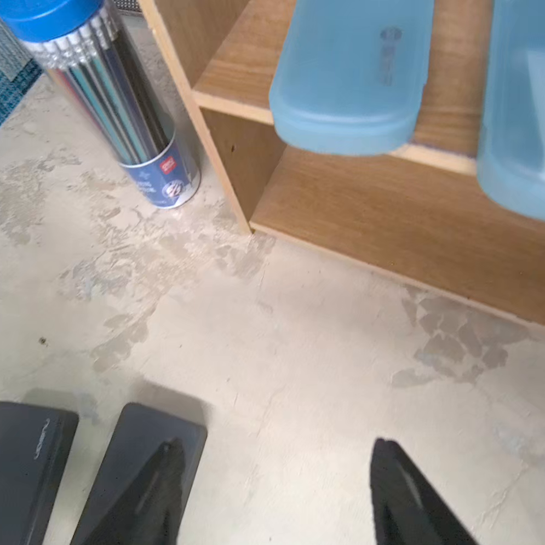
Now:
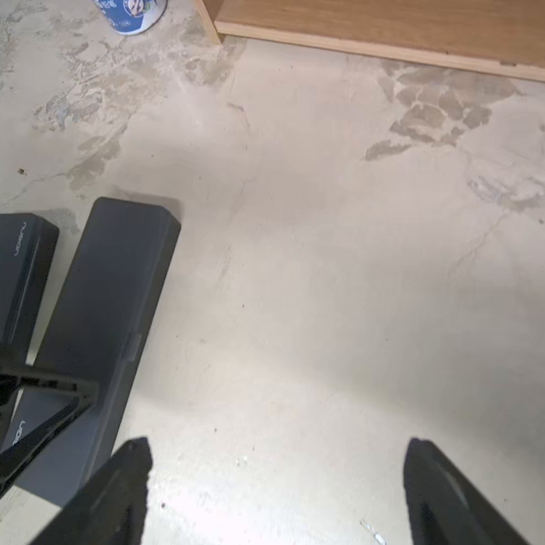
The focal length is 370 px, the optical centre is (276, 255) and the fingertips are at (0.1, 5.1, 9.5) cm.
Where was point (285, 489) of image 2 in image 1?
out of view
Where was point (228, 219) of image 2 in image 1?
[256, 432]
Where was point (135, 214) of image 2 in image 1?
[166, 431]
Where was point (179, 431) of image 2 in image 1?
out of view
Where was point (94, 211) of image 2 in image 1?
[122, 418]
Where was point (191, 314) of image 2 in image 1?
[216, 540]
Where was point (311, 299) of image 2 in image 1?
[341, 542]
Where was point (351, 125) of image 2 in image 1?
[377, 346]
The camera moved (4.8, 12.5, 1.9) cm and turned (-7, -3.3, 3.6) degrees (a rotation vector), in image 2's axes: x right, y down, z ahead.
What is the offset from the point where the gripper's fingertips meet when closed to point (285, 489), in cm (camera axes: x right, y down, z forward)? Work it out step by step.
In image 1: out of view, so can't triangulate
Depth by eye ~ 22.9 cm
Right of the camera ~ 0.6 cm
Down from the camera ~ 13.6 cm
Offset = (right, down, depth) - fingertips = (0.6, 13.6, 22.9) - (0.1, 5.1, 9.5) = (0.5, 8.5, 13.4) cm
Between the fingers? no
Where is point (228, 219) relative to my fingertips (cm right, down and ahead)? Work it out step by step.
In image 1: (256, 432)
Lens distortion: small, but non-square pixels can throw off triangulation
Depth by eye ~ 29.6 cm
Right of the camera ~ -3.9 cm
Down from the camera ~ -2.6 cm
Offset = (right, down, depth) - fingertips = (-3.9, -2.6, 29.6) - (0.1, 5.1, 9.5) = (-4.0, -7.7, 20.1) cm
Between the fingers? no
